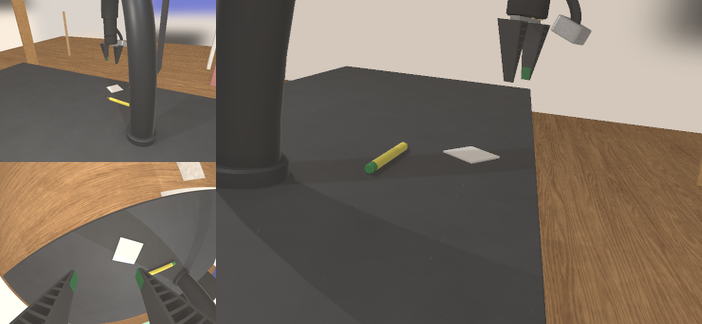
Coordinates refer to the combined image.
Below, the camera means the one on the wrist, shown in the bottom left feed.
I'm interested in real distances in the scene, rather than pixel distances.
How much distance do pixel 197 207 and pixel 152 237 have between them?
0.210 m

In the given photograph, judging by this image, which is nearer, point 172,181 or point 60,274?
point 60,274

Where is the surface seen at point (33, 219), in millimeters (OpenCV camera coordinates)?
(-942, -294, 802)

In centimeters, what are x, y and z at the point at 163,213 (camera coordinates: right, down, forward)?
(13.0, -6.9, 16.8)

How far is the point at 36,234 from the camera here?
2.877ft

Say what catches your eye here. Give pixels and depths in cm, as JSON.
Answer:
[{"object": "marker", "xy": [162, 268], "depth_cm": 21.8}, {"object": "tile", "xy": [127, 251], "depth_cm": 19.6}]

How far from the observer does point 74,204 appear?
2.609 feet

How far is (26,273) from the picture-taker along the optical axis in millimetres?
217

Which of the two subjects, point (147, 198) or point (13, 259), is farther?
point (13, 259)

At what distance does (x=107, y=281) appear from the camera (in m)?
0.232

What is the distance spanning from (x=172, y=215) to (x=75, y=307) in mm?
483

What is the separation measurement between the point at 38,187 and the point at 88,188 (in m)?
0.667

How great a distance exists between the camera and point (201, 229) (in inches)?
7.42

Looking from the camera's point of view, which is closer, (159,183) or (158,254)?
(158,254)

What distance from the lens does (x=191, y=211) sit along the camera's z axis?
0.165m

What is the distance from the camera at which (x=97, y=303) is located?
28.0cm

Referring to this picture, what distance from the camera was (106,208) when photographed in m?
0.835

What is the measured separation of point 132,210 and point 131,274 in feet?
0.546
